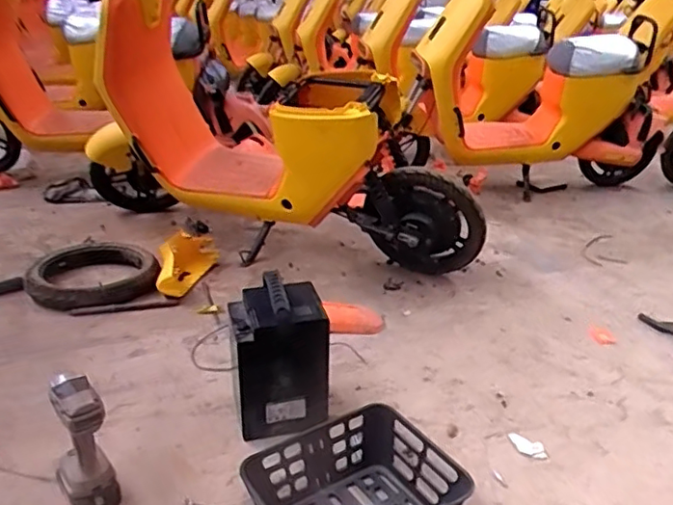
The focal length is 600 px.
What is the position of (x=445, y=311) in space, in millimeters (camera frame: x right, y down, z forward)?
(324, 176, 1776)

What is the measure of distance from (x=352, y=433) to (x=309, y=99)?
1000 millimetres

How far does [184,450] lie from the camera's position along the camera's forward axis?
119.4cm

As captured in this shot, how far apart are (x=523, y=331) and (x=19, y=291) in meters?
1.406

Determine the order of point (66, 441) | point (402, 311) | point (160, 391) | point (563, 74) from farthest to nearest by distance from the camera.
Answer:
point (563, 74)
point (402, 311)
point (160, 391)
point (66, 441)

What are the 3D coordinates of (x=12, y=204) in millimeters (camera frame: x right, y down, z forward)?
(-1143, -168, 2111)

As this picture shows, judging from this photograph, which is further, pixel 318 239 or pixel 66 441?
pixel 318 239

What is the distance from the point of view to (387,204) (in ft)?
6.039

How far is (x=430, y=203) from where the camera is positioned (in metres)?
1.822

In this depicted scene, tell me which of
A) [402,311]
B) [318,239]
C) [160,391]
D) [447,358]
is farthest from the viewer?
[318,239]

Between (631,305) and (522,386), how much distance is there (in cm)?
68.2

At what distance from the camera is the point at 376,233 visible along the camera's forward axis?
6.107ft

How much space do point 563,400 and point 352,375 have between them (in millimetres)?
506

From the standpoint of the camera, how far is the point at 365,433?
3.826 feet

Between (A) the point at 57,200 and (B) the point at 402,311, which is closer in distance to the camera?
(B) the point at 402,311

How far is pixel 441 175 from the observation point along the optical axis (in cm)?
176.6

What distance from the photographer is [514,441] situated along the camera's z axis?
1276mm

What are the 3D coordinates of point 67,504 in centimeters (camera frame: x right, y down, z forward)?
(-46.2, 43.2, 102.7)

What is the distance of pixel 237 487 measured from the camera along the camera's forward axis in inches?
43.54

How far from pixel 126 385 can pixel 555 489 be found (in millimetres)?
930

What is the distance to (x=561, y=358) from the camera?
62.60 inches

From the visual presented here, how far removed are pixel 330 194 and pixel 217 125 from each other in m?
0.672

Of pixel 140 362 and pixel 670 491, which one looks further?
pixel 140 362
